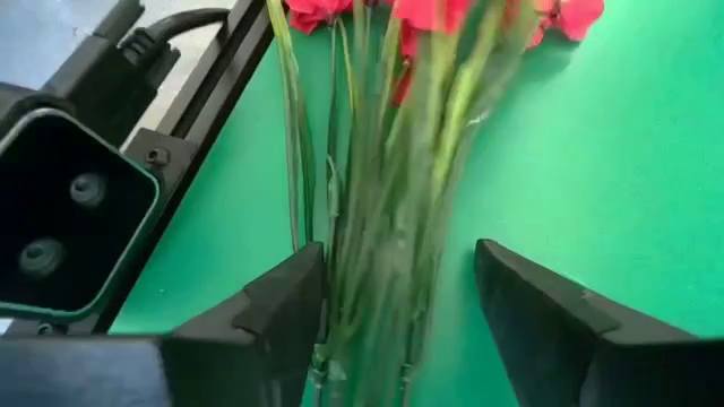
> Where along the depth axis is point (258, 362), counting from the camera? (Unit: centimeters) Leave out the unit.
6.0
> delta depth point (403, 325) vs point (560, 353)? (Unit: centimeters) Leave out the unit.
3.4
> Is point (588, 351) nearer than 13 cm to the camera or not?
yes
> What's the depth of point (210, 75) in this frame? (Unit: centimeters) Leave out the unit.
13.4
